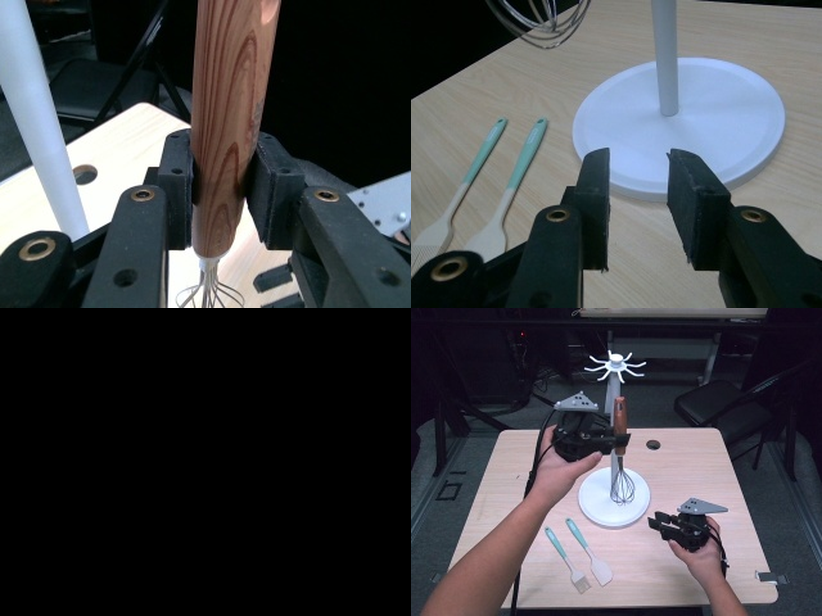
Between the pole at [30, 121] and the spot at pixel [103, 160], the one closer to the camera is the pole at [30, 121].
The spot at pixel [54, 79] sits 104.3 cm from the camera.
The distance from the camera to the spot at pixel [316, 207] is 7.1 cm.
Of the spot at pixel [127, 170] and the spot at pixel [216, 19], the more remote from the camera is the spot at pixel [127, 170].
The pole at [30, 121] and the spot at pixel [316, 207] sit about 12.7 cm from each other.
